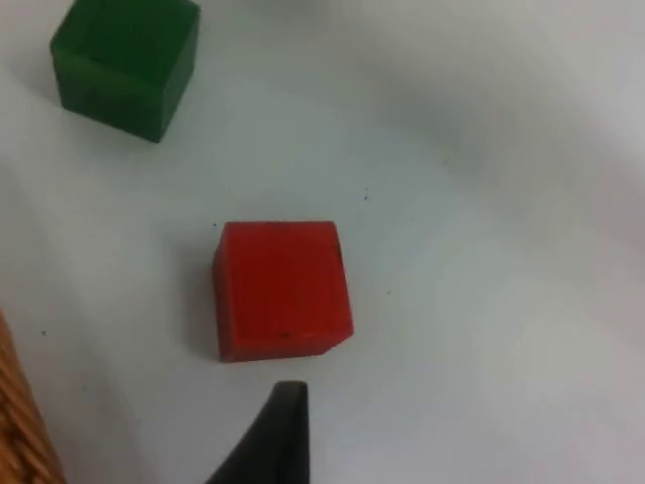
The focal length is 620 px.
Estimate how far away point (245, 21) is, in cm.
34.7
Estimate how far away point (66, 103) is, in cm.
29.3
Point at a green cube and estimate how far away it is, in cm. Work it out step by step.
Location: (125, 63)
Edge pixels: (59, 28), (190, 78)
Span in the image = √((190 - 59)² + (78 - 28)²) = 140 px
Real span ≈ 6.4 cm
Depth = focal length · real span / span in the image = 620 · 6.4 / 140 = 28.3 cm
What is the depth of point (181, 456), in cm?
25.9
